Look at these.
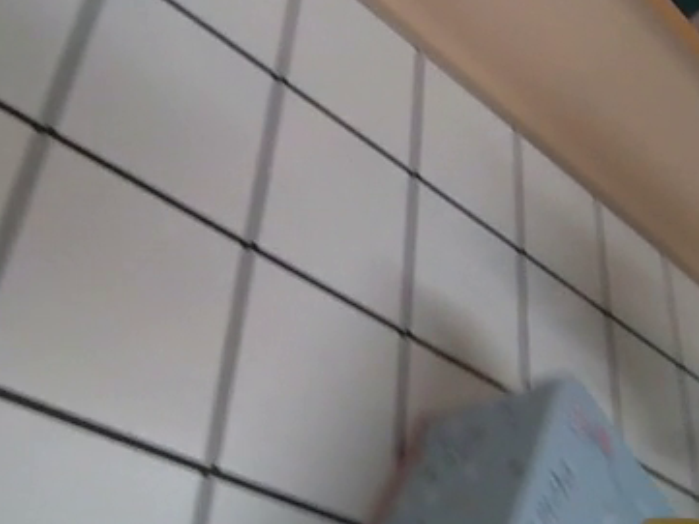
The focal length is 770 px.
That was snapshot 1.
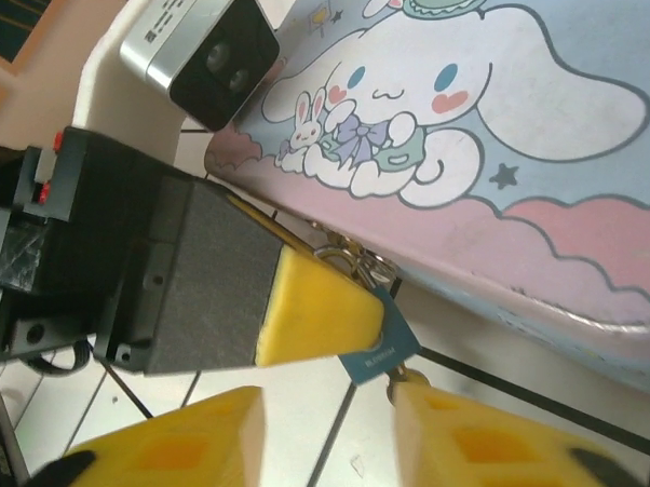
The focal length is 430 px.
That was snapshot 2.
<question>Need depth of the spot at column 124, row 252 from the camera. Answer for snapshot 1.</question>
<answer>About 11.1 inches from the camera.</answer>
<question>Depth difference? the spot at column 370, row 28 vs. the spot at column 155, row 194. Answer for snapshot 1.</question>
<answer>6.2 inches, approximately.</answer>
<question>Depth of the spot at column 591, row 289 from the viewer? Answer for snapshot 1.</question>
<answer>Depth: 21.7 inches.</answer>
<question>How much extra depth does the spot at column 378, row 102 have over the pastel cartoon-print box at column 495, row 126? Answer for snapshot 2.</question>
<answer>The spot at column 378, row 102 is farther by 1.1 inches.</answer>
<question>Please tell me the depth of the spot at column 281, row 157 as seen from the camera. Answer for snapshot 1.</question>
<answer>About 14.4 inches from the camera.</answer>
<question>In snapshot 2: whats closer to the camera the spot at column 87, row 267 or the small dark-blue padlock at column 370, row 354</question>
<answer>The spot at column 87, row 267 is closer to the camera.</answer>
